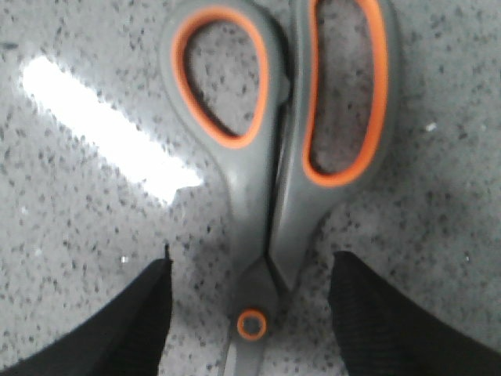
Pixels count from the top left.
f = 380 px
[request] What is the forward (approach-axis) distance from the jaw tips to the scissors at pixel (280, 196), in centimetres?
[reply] Roughly 2.1 centimetres.
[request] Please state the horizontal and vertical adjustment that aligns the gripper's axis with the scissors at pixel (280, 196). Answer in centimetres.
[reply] 0.9 centimetres right, then 2.0 centimetres up.
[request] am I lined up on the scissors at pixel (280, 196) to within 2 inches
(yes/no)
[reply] Yes.
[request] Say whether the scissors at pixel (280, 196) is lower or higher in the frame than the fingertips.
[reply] Higher.
